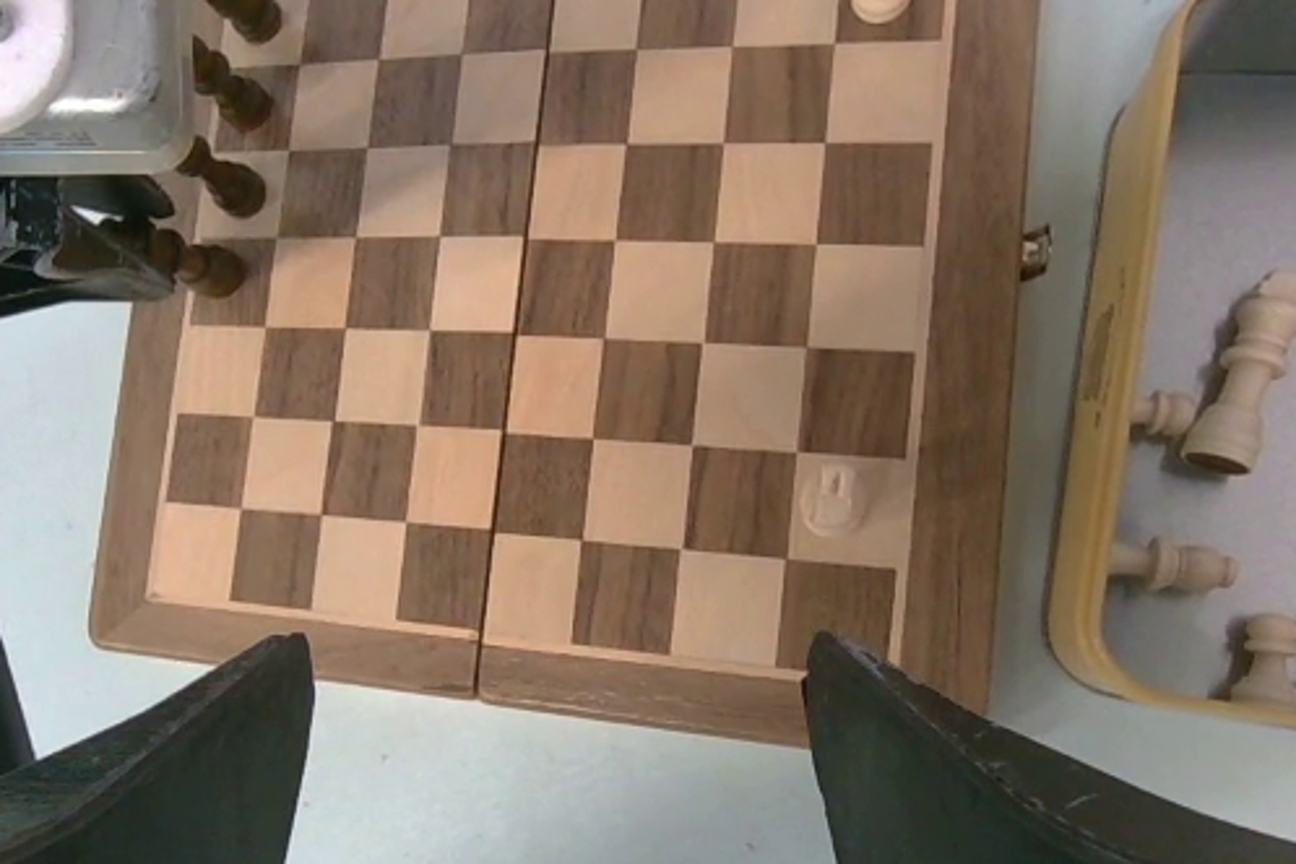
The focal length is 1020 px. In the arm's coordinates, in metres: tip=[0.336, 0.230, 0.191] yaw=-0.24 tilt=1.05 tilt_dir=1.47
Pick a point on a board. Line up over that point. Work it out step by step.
Board: at (636, 238)
Going straight down, the gripper lands at: (679, 671)
Gap right in the image ≈ -0.010 m
Gap up in the image ≈ 0.128 m
Image right, in the arm's axes = (cos(yaw), sin(yaw)) = (cos(-0.24), sin(-0.24)) = (0.971, -0.238)
Image up, in the arm's axes = (-sin(yaw), cos(yaw)) = (0.238, 0.971)
Move = gap right × image right + gap up × image up = -0.010 × (0.971, -0.238) + 0.128 × (0.238, 0.971) = (0.021, 0.127) m
New position = tip + move = (0.336, 0.230) + (0.021, 0.127) = (0.357, 0.357) m
Distance to move = √(0.021² + 0.127²) = 0.129 m
Lined up before moving (within 0.02 m)? 0.129 ≥ 0.02, so no
